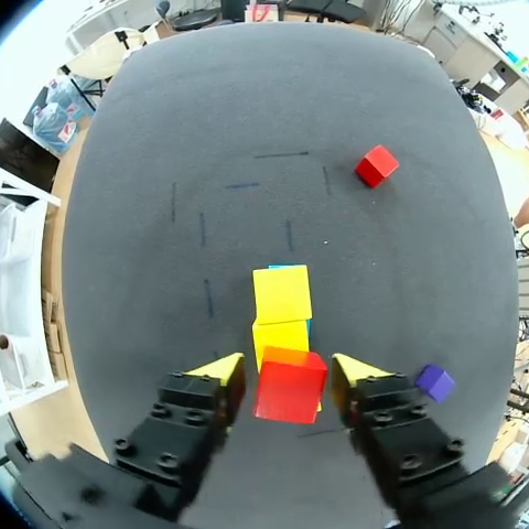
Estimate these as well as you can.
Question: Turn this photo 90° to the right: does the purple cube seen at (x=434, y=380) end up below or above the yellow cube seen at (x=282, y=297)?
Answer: Below.

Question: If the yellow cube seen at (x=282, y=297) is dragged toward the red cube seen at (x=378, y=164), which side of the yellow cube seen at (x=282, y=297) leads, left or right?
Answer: Right.

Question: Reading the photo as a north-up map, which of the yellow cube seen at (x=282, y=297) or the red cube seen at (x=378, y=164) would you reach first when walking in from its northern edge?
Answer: The red cube.

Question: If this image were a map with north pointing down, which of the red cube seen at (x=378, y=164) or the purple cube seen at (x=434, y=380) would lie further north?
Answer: The purple cube.

